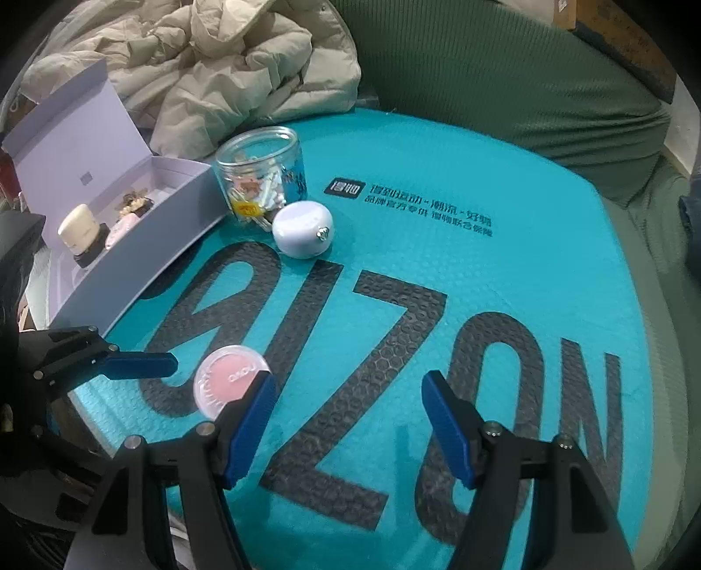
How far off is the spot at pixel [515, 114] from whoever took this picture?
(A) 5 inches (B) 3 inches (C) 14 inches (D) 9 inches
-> (C) 14 inches
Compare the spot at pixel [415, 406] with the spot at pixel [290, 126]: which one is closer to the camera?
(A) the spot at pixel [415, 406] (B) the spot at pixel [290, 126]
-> (A) the spot at pixel [415, 406]
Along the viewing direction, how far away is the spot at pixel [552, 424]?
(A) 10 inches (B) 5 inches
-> (B) 5 inches
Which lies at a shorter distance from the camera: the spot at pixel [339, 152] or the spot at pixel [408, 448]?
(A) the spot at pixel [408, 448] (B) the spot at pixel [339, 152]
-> (A) the spot at pixel [408, 448]
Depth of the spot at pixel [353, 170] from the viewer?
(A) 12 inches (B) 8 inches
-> (A) 12 inches
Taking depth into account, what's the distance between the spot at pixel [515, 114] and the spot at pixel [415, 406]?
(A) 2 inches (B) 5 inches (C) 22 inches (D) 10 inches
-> (C) 22 inches
